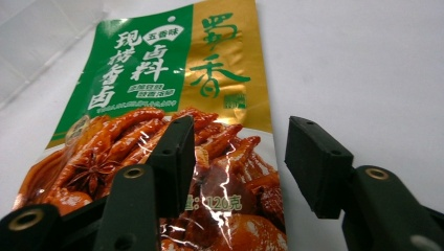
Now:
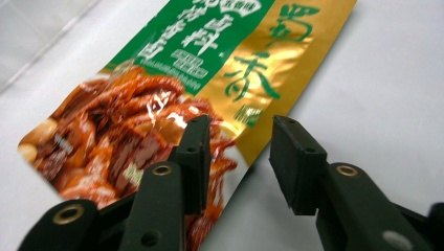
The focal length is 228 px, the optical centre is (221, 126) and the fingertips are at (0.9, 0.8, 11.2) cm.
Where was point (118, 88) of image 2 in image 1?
[89, 144]
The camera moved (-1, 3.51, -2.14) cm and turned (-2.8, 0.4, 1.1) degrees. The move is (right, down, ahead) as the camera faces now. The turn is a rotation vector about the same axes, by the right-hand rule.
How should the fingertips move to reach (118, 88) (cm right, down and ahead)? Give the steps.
Match in image 1: (89, 144)
Lens distortion: small
Without the rotation = (89, 144) rotated by (2.8, -0.4, -1.1) degrees = (88, 135)
Shift in y = 135 - 88 = 47 px
Pixels from centre = 135 - 126 = 9 px
Depth = (focal length * move down - pixels from centre * move ahead) / shift = (228 * 3.51 - 9 * (-2.14)) / 47 = (800.28 - (-19.26)) / 47 = 819.54 / 47 = 17.4 cm
Right of the camera = (x - centre x) * depth / focal length = (118 - 221) * 17.4 / 228 = -7.9 cm
Down from the camera = (y - centre y) * depth / focal length = (88 - 126) * 17.4 / 228 = -2.9 cm
From the fingertips = (right, down, depth) - fingertips = (-7.9, -2.9, 17.4) - (0.9, 0.8, 11.2) = (-8.8, -3.7, 6.2) cm
If I closed now, would that point be between the fingertips? no
